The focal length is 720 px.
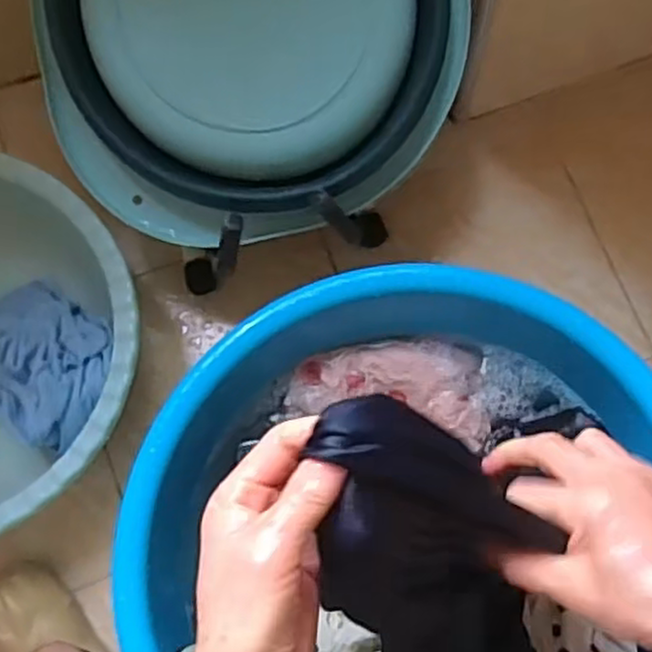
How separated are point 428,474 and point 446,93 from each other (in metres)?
0.445

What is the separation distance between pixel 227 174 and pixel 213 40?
11.0cm

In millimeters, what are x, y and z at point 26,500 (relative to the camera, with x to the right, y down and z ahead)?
(-256, 154, 639)

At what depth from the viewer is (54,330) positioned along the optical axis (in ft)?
2.434

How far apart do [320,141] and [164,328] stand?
29.2cm

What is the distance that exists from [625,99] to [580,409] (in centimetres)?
39.8

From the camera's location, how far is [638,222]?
841 mm

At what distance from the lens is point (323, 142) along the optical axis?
652mm

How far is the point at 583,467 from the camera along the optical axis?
0.359 m

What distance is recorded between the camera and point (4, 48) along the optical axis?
2.789 ft

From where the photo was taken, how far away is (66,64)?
65.7 cm

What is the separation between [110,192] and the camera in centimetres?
69.6

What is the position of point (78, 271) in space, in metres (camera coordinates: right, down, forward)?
(-0.267, -0.056, 0.819)

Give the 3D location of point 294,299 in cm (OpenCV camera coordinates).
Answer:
(-2.5, -2.1, 63.7)

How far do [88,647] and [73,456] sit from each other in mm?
184

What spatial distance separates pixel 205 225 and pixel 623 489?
475 mm

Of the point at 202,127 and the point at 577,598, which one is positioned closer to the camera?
the point at 577,598

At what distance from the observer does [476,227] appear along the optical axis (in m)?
0.823

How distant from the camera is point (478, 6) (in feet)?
2.221
